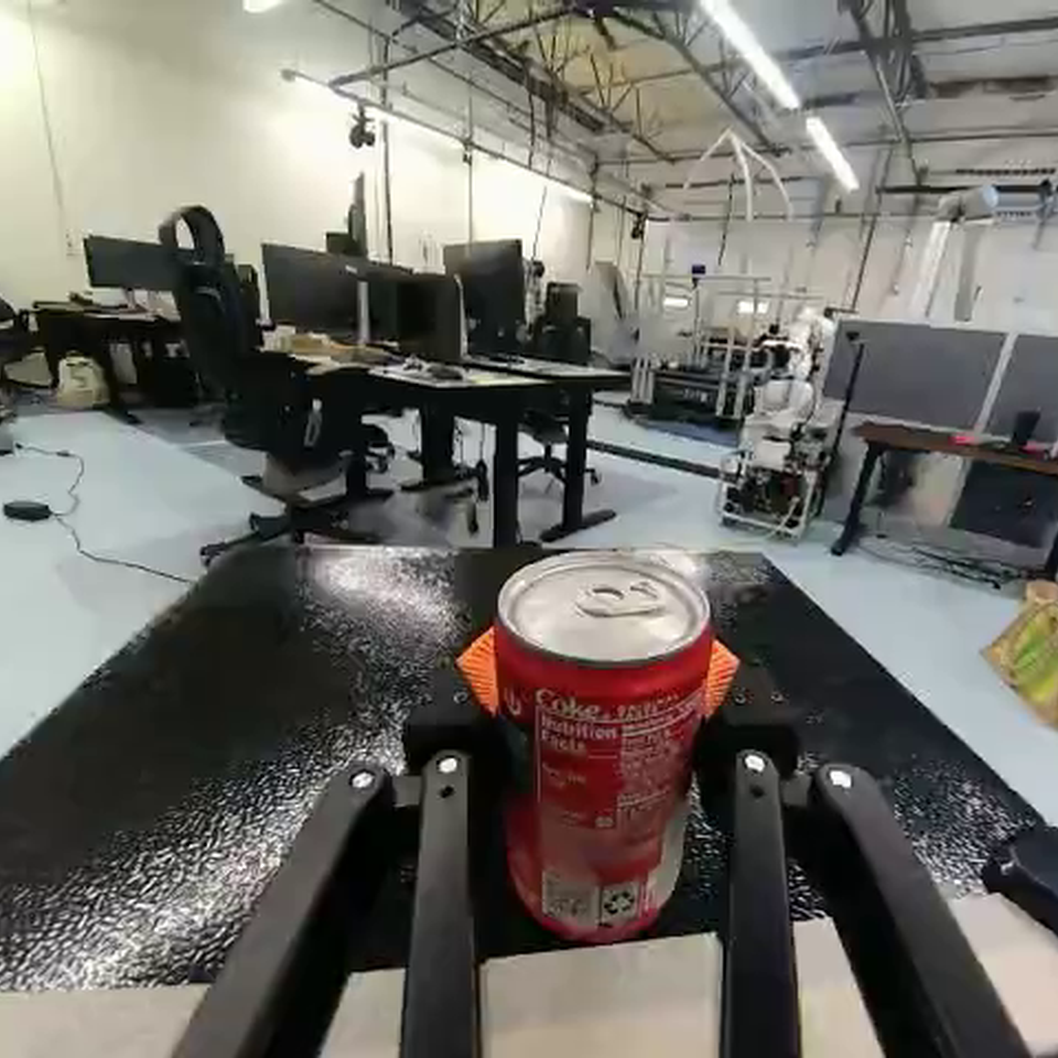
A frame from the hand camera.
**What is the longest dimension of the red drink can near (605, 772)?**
Around 11.6 cm, longest side.

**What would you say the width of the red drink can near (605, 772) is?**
Best guess: 4.5 cm.

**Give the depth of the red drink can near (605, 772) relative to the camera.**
About 12.9 cm.

